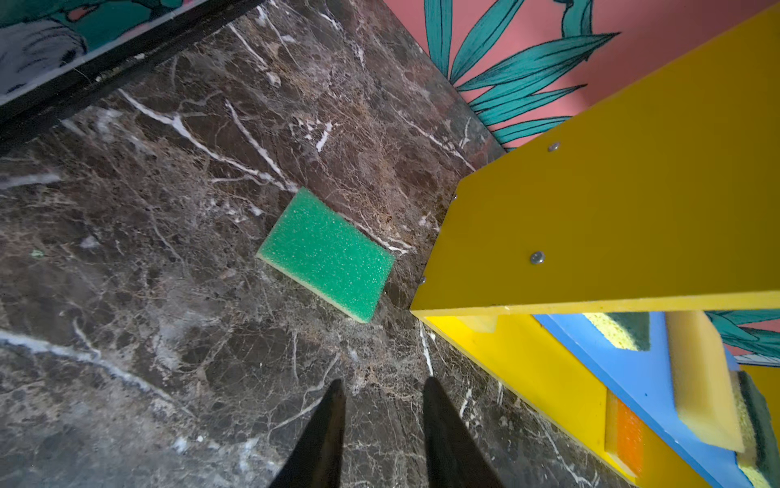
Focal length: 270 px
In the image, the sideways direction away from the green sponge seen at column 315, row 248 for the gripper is right.
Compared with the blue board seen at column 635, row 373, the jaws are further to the left in the image.
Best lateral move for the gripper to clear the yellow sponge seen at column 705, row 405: left.
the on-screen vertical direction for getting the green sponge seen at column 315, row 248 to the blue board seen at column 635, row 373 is down
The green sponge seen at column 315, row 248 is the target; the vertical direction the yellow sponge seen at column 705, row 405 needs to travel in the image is up.
